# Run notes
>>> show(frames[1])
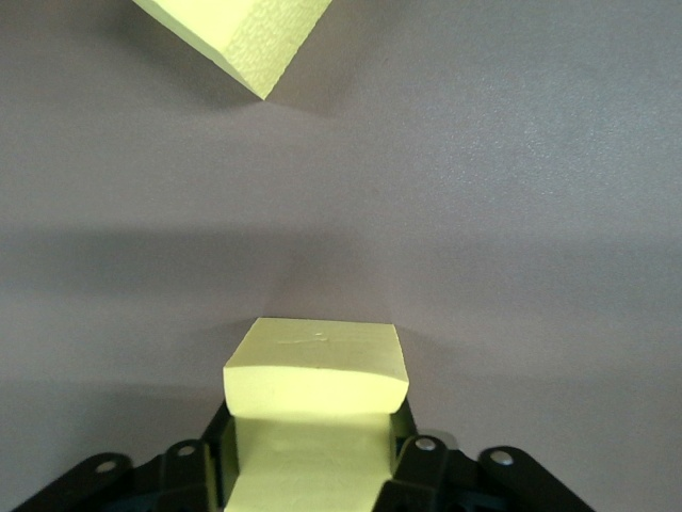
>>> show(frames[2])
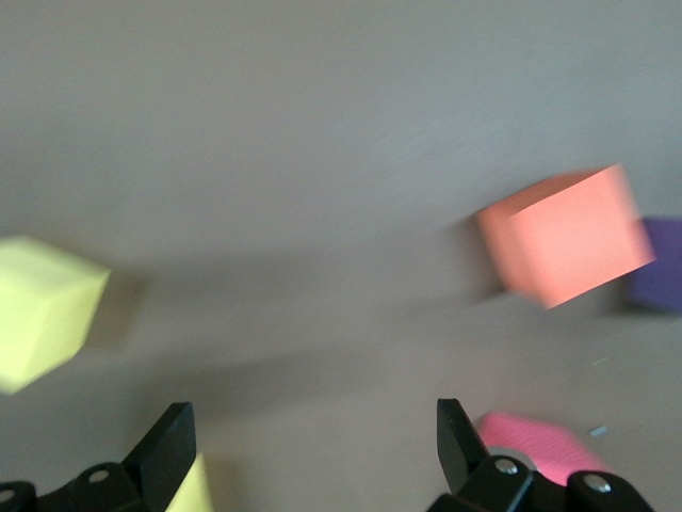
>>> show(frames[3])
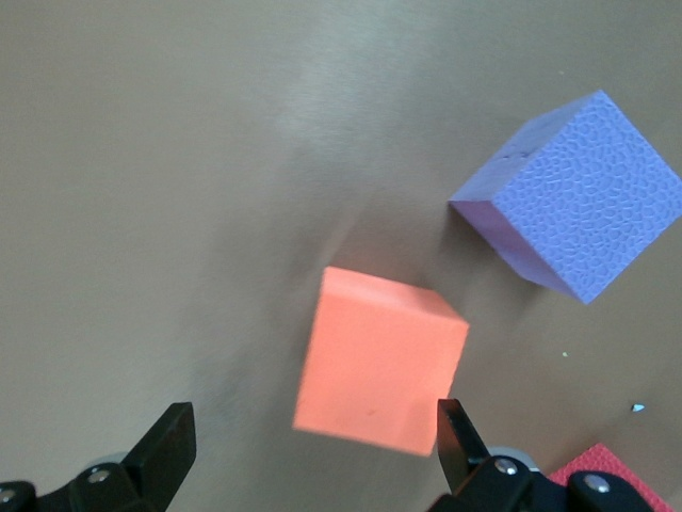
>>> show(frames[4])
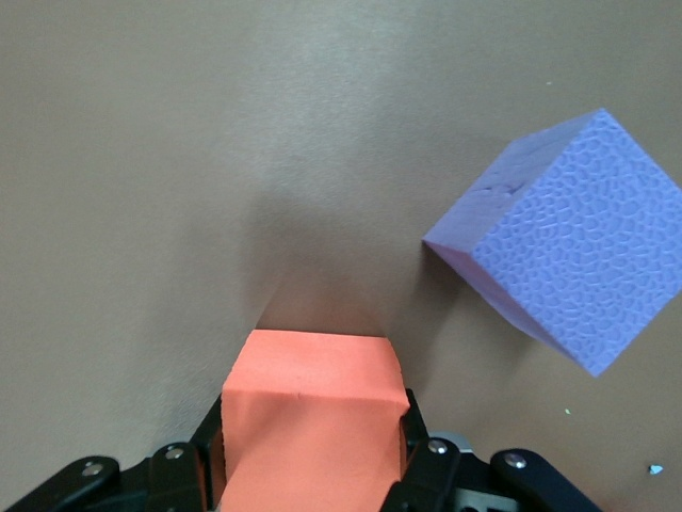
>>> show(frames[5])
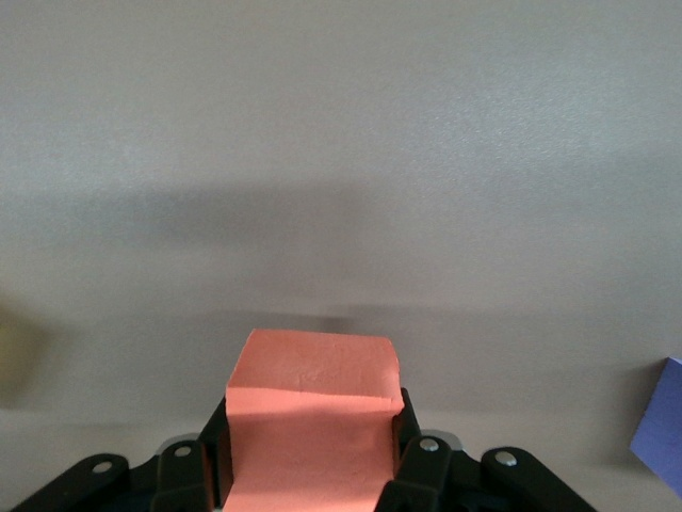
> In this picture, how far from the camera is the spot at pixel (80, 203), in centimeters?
The depth is 22.3 cm.
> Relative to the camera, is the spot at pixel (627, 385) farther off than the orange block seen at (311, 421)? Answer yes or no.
Yes
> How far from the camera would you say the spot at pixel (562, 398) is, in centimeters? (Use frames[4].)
About 19.6 cm.
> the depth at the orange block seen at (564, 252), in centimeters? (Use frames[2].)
It's roughly 24.0 cm from the lens.
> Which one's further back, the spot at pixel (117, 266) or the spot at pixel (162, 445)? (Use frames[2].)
The spot at pixel (117, 266) sits farther back.
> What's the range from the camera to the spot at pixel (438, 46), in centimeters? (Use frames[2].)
Roughly 27.5 cm.
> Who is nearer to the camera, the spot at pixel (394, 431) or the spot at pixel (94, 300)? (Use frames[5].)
Pretty sure it's the spot at pixel (394, 431).
